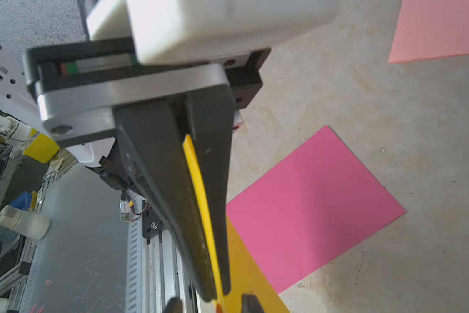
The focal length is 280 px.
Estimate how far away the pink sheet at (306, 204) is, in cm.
35.6
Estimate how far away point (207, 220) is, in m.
0.105
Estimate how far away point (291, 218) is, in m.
0.366
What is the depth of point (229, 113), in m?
0.110
